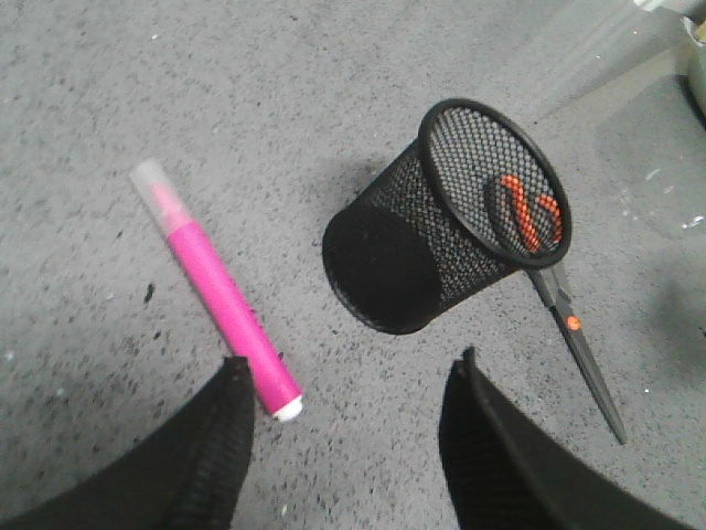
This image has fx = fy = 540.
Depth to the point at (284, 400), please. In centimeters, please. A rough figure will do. 23 centimeters from the camera.
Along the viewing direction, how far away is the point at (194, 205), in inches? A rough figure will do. Depth: 11 inches.
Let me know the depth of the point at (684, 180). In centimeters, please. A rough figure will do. It's about 62 centimeters away.
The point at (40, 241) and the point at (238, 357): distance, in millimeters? Close to 157 millimeters.
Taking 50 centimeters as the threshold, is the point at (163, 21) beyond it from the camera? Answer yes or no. No
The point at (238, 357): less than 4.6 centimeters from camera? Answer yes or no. No
